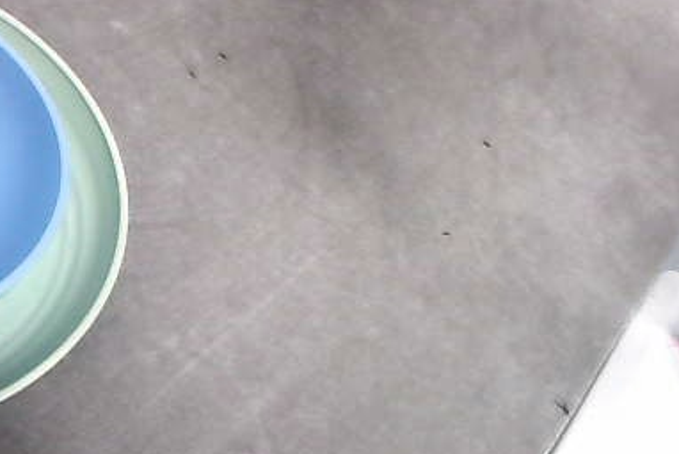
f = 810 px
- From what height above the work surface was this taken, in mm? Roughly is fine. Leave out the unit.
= 291
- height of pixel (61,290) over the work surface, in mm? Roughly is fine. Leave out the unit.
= 28
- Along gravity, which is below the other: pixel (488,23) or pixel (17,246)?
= pixel (488,23)
